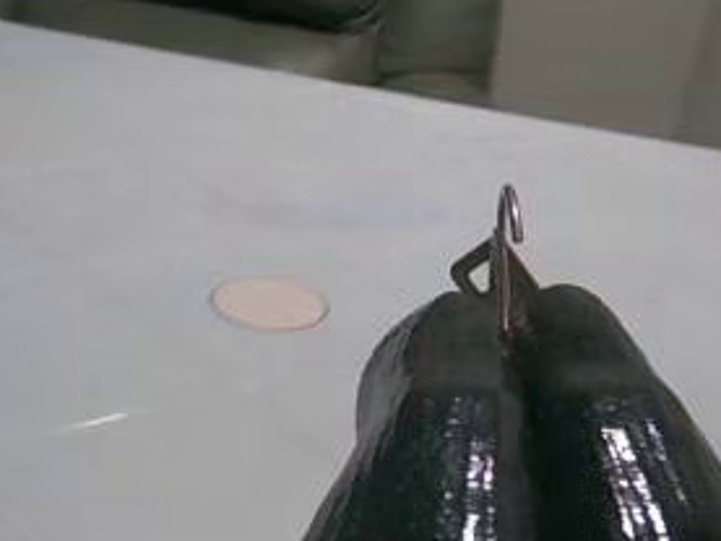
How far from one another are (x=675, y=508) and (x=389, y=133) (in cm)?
73.1

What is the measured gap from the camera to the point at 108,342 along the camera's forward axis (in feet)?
1.29

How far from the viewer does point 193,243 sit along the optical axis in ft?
1.58

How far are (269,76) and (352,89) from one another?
2.73 inches

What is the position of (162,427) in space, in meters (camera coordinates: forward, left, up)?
(0.347, 0.064, -0.052)

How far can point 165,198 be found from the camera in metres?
0.53

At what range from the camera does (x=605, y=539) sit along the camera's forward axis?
0.06 meters

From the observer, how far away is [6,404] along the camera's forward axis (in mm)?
347

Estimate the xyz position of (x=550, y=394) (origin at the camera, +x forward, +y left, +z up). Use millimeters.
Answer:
(75, -14, -9)

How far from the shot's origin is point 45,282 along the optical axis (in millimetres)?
428

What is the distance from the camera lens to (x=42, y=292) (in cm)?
41.9

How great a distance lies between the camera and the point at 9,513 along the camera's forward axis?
0.30 meters

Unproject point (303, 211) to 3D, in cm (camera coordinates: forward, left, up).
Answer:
(54.0, 2.9, 2.9)

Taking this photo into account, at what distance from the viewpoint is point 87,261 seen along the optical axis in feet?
1.48
